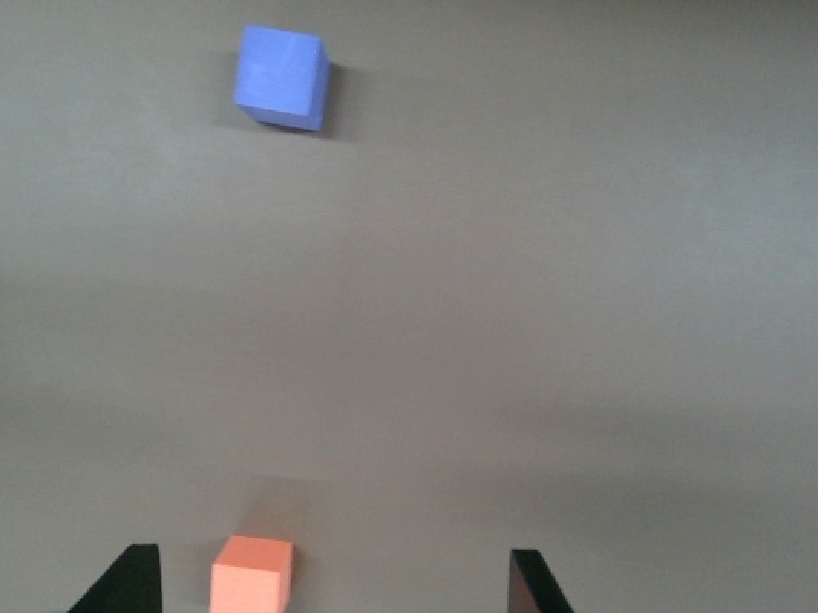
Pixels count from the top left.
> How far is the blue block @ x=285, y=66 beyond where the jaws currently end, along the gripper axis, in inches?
12.7
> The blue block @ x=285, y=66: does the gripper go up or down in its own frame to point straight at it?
up
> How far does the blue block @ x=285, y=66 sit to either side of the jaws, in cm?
left by 5.8
